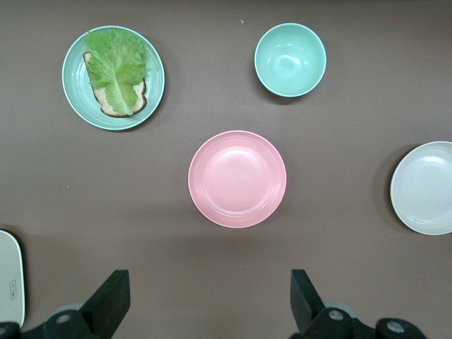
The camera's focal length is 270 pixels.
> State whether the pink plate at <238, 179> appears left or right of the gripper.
Right
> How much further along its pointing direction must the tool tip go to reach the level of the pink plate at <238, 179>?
41.2 centimeters
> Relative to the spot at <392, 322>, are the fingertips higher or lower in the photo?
Higher
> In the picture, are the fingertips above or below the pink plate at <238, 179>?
Below
